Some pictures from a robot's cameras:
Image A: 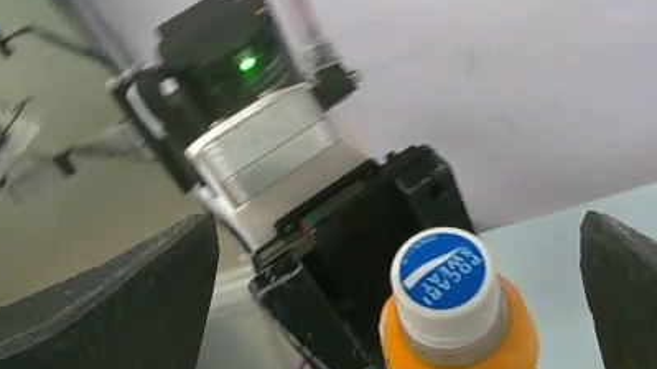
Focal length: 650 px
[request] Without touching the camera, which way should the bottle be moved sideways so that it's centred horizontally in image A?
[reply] left
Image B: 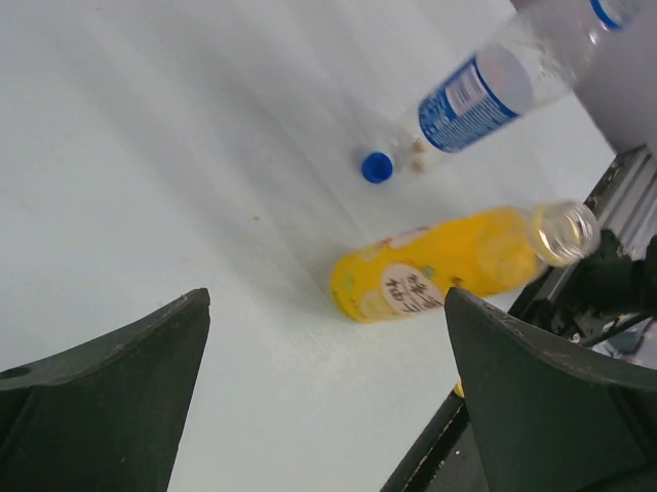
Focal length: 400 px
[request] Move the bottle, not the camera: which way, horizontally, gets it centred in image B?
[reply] left
